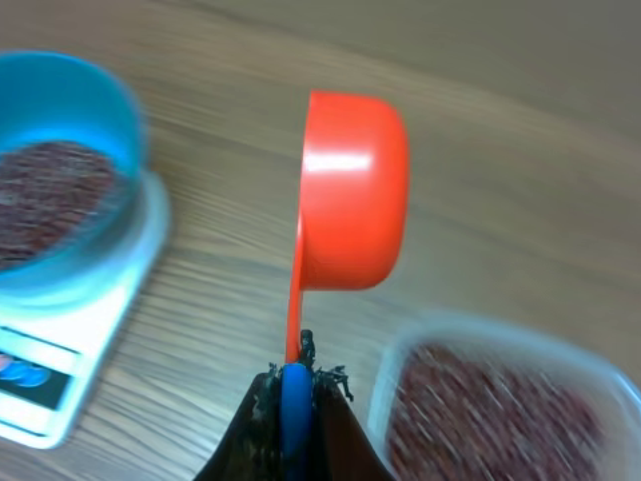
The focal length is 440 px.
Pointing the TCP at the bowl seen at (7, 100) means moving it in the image up.
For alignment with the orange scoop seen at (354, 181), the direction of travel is right.
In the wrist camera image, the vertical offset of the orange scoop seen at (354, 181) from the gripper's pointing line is 4.0 centimeters up.
